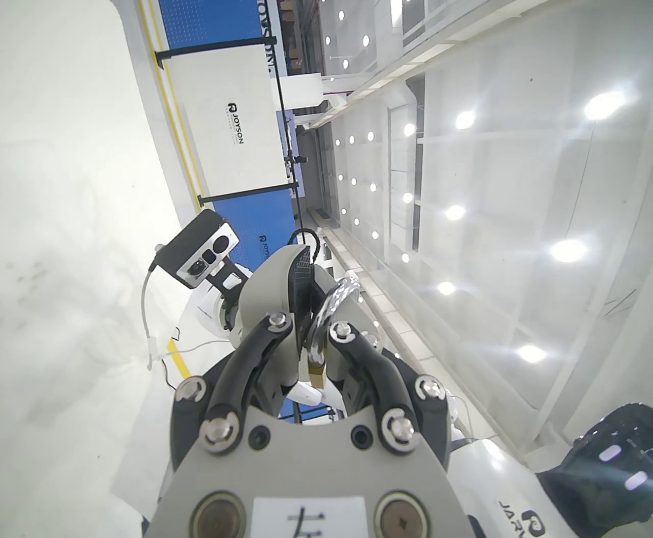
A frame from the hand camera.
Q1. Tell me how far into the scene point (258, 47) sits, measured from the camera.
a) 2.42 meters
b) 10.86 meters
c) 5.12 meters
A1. a

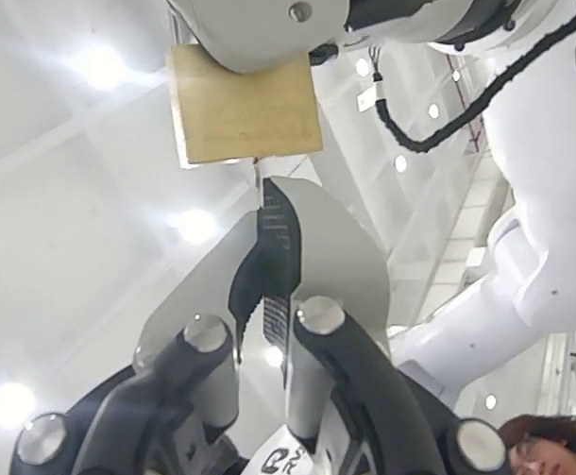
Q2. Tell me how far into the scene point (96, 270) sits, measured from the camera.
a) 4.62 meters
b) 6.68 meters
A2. a

